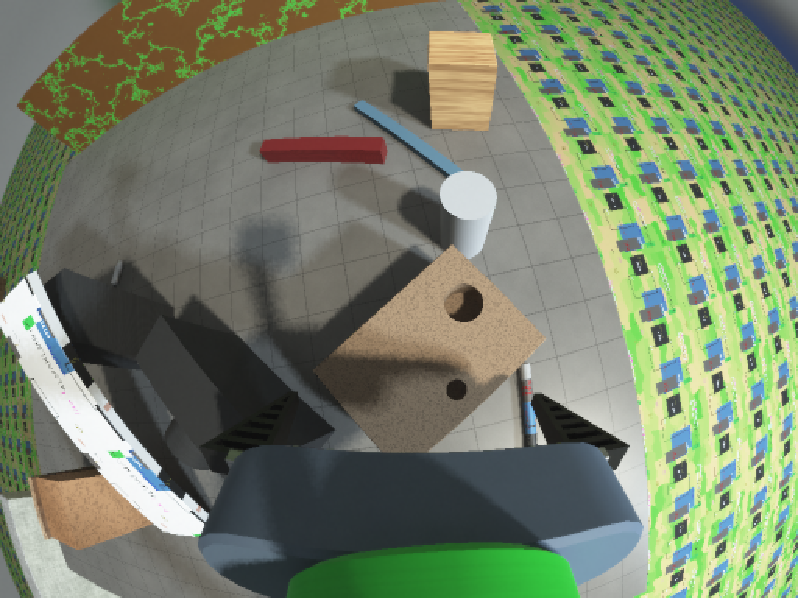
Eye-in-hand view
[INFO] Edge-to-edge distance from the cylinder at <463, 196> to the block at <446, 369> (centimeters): 1.2
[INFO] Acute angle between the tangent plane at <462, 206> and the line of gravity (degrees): 90
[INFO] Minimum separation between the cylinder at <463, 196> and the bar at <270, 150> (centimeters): 7.9
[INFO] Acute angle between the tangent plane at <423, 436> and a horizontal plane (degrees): 0
